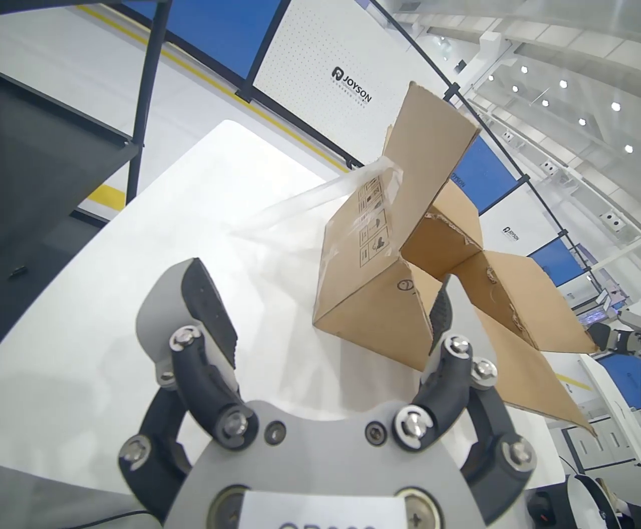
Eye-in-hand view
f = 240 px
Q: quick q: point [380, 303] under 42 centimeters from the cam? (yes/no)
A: yes
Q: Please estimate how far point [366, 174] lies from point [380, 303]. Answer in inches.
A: 6.8 inches
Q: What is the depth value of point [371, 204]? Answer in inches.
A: 13.3 inches
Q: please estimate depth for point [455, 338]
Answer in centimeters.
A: 8.3 centimeters
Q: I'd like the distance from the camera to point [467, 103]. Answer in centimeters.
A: 214.8 centimeters
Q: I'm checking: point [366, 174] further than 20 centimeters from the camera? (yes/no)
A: yes
